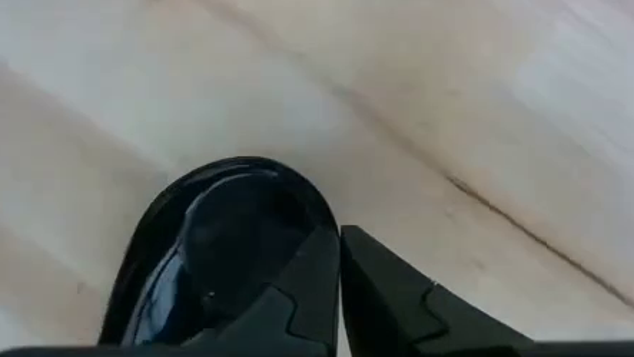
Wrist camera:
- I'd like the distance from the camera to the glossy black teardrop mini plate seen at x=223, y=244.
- About 0.115 metres
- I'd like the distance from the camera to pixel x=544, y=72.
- About 0.105 metres
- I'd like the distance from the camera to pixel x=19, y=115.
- About 0.128 metres
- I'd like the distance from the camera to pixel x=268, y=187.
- About 0.115 metres
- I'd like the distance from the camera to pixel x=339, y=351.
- About 0.128 metres
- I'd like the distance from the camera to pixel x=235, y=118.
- About 0.118 metres
